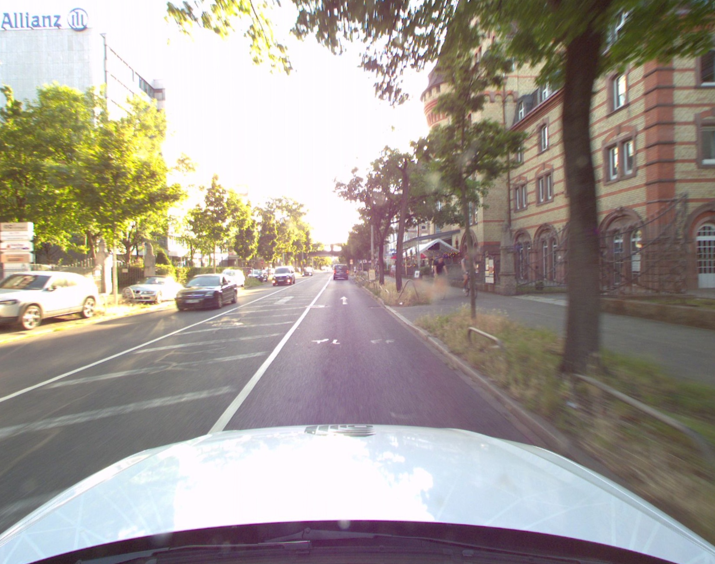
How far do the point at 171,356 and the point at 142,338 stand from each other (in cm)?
272

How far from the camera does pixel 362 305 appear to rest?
1737 cm

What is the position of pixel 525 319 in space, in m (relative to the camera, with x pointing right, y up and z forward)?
(4.03, -0.88, 10.49)

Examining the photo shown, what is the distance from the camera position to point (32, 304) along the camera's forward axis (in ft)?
37.0

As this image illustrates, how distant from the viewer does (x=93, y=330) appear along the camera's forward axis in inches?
428

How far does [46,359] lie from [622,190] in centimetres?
2203

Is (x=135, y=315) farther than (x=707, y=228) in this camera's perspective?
No

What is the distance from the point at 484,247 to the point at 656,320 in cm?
2277

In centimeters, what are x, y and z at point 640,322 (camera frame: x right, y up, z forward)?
(587, -82, 918)

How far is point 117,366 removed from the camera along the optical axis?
635 centimetres

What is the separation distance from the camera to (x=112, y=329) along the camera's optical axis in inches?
436

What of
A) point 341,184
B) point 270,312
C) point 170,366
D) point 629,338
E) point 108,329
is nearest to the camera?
point 170,366

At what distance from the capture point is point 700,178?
57.0 feet

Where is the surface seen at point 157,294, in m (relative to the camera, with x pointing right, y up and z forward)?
(-9.32, -0.58, 18.90)

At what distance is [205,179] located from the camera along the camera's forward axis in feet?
110

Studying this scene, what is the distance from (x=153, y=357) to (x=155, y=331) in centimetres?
368

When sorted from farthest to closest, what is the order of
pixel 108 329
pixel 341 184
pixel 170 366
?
pixel 341 184, pixel 108 329, pixel 170 366

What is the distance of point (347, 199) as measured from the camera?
29062 millimetres

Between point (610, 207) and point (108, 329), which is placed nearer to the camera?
point (108, 329)

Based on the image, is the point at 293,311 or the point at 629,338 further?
the point at 293,311

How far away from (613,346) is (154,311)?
51.1 feet

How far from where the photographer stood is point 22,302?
35.6 feet

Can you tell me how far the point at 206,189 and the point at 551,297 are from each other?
1061 inches
